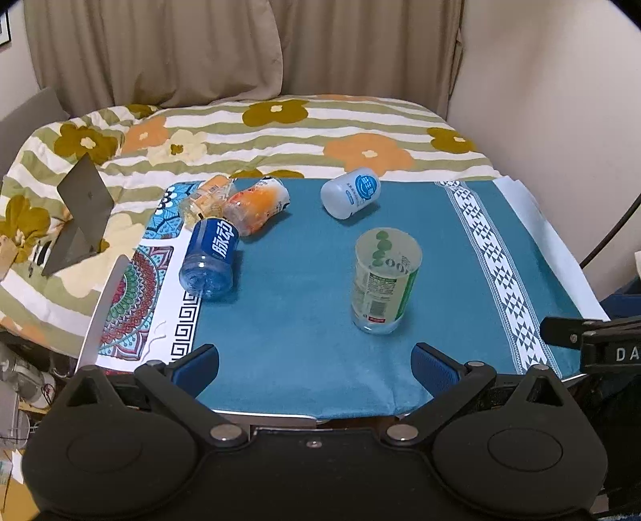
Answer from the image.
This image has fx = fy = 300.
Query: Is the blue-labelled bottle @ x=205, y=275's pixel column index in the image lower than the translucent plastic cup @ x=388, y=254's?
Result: yes
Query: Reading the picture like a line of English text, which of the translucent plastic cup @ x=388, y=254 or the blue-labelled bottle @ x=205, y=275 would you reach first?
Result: the blue-labelled bottle
